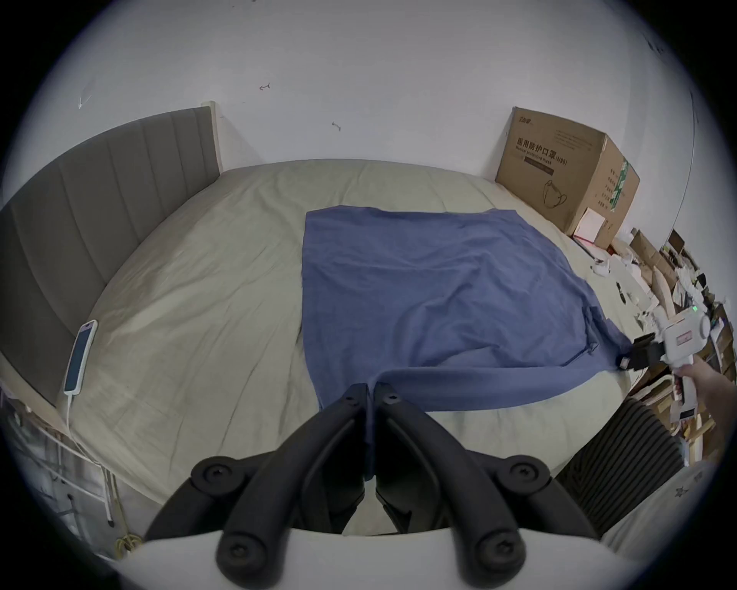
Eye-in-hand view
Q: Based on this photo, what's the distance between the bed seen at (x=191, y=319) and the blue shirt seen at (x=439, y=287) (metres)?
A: around 0.362 meters
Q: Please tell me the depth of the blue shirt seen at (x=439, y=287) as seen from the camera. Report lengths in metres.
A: around 0.314 meters
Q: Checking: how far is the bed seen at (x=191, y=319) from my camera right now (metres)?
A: around 0.238 meters
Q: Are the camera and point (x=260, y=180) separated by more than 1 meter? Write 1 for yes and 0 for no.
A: 0
